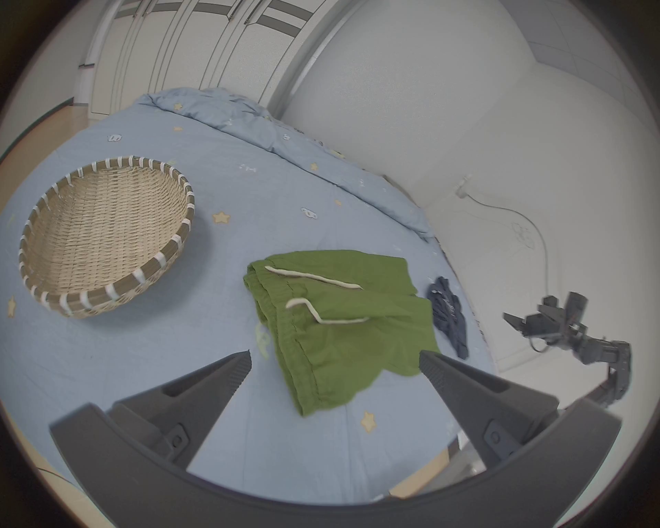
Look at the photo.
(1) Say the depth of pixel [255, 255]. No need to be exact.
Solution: 305 millimetres
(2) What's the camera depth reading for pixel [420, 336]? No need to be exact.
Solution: 441 millimetres
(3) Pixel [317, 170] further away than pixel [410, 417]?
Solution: yes
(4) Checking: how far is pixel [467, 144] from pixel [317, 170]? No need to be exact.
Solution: 1727 millimetres
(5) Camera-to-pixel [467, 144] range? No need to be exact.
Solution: 1263 millimetres
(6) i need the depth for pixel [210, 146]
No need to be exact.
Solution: 406 millimetres
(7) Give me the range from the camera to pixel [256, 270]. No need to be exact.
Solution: 238 millimetres
